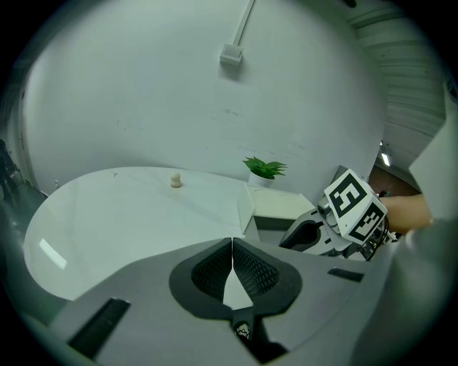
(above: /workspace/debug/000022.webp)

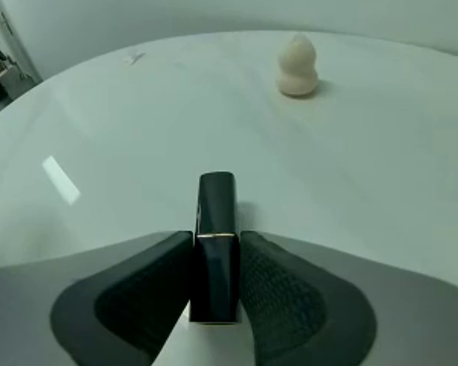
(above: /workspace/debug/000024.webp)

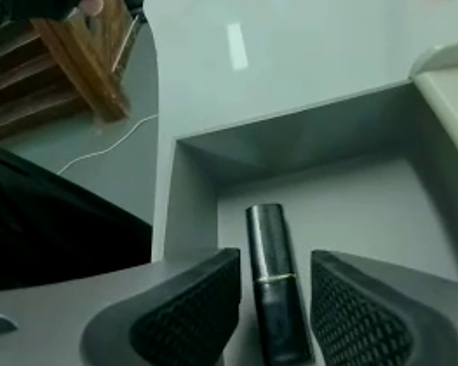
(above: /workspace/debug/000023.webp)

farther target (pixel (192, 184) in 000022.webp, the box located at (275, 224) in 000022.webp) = pixel (192, 184) in 000022.webp
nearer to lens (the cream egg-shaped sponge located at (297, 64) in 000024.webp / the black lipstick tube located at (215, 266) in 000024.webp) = the black lipstick tube
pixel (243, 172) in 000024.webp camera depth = 17 cm
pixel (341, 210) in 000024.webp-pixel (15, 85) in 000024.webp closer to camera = pixel (341, 210) in 000024.webp
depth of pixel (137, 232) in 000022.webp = 19 cm
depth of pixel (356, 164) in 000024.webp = 15 cm
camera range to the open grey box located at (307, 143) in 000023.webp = 15 cm
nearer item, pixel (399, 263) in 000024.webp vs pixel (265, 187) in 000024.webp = pixel (399, 263) in 000024.webp
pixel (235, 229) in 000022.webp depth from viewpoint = 28 cm
